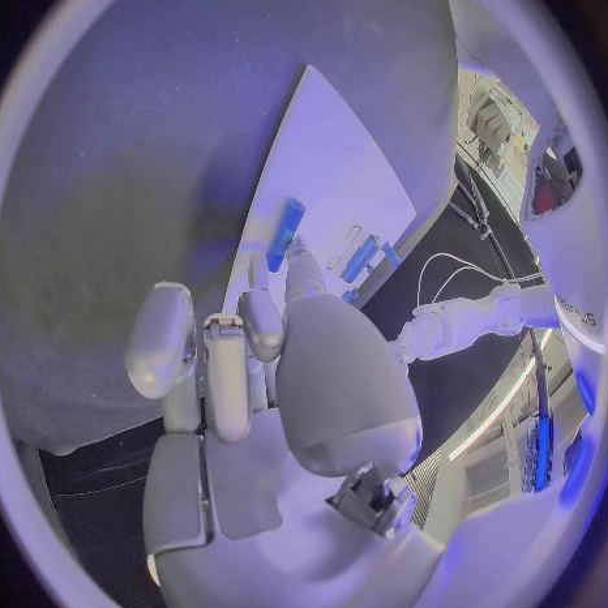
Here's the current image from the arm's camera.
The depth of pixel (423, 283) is seven hundred thirty-one millimetres.
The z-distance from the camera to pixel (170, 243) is eighty-six millimetres.
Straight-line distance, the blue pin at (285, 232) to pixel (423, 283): eight hundred forty-seven millimetres.
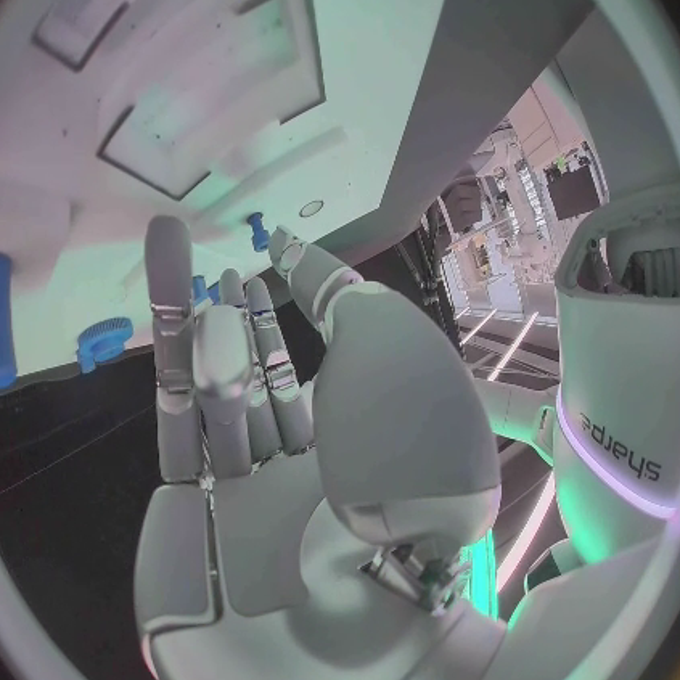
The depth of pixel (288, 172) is one hundred fourteen millimetres.
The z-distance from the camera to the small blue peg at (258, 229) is one hundred thirty-six millimetres.
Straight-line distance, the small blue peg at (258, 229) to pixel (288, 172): forty millimetres.
